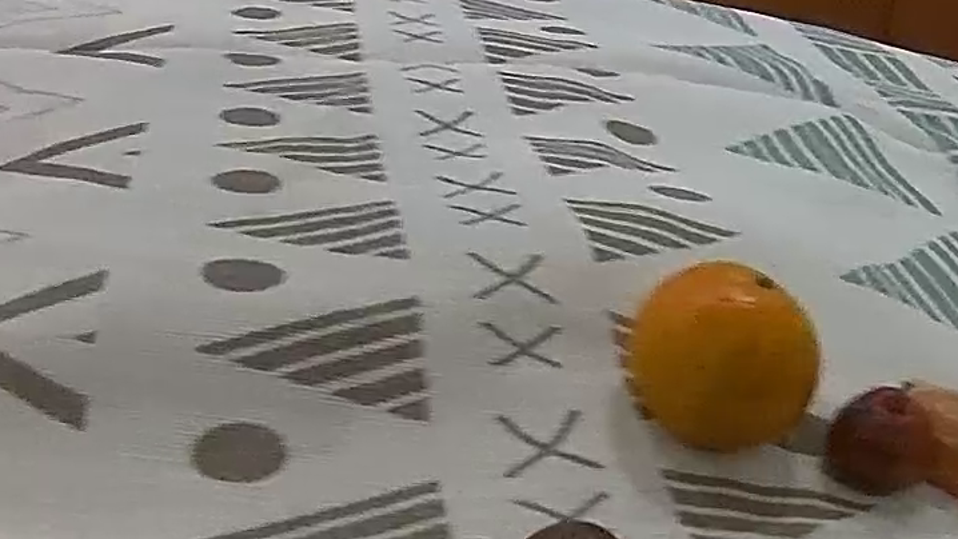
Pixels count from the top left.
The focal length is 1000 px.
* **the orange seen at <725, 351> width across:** 42 mm
